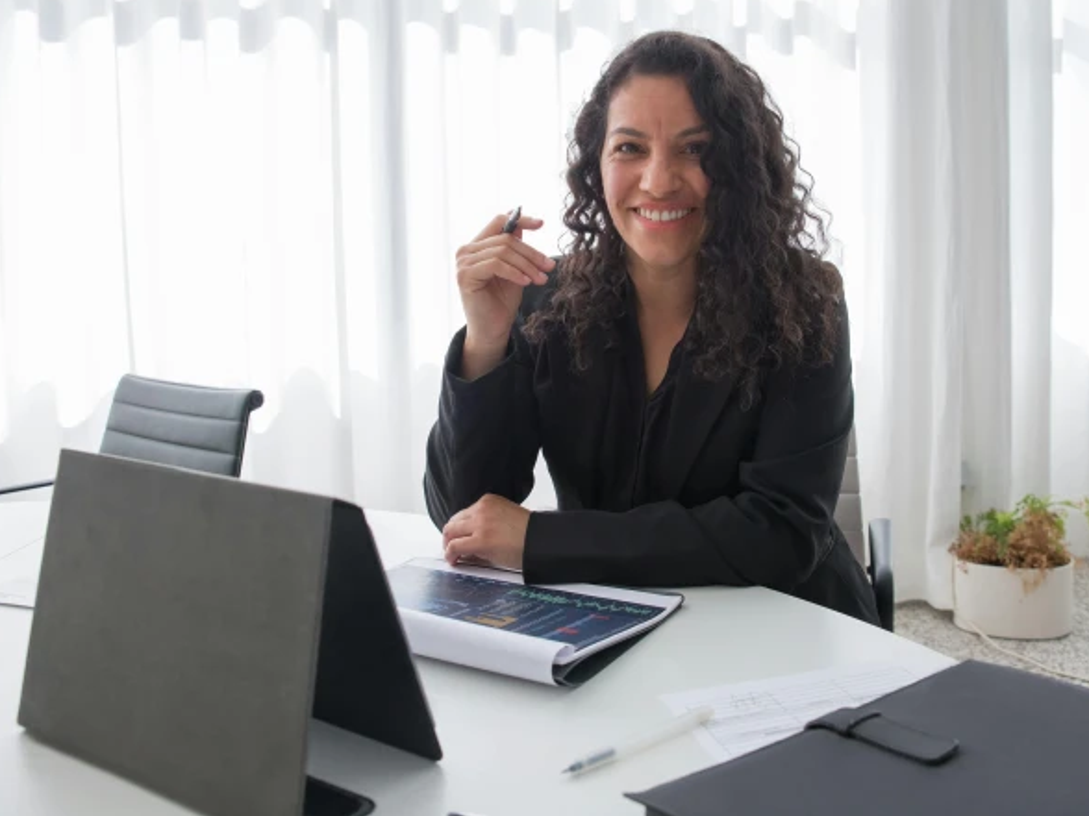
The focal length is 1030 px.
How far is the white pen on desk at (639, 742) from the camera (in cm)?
83.0
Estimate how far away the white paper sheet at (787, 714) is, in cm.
90.3
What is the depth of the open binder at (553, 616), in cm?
106.2
